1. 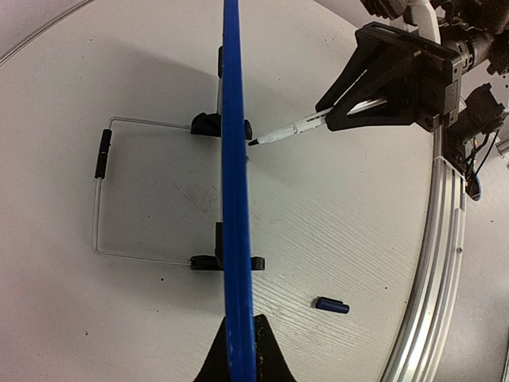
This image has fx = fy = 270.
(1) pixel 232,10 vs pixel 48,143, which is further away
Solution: Pixel 48,143.
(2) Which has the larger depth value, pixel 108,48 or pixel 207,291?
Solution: Pixel 108,48.
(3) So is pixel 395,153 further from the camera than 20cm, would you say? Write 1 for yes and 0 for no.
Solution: 1
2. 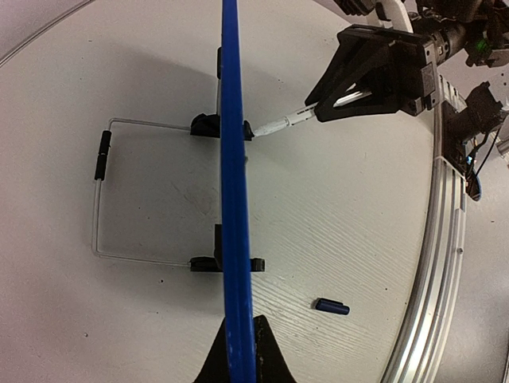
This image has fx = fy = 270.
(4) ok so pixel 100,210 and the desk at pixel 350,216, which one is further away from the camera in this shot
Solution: The desk at pixel 350,216.
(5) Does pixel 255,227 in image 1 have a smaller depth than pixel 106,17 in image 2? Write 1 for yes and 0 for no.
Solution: 1
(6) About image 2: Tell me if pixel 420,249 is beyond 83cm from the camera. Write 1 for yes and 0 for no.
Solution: 0
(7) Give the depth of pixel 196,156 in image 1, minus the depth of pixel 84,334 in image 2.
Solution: 10.4cm.
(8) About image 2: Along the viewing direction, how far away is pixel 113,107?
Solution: 30.0cm.
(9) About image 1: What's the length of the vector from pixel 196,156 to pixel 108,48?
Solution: 22.8cm.
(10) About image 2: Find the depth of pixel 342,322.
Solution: 27.6cm.
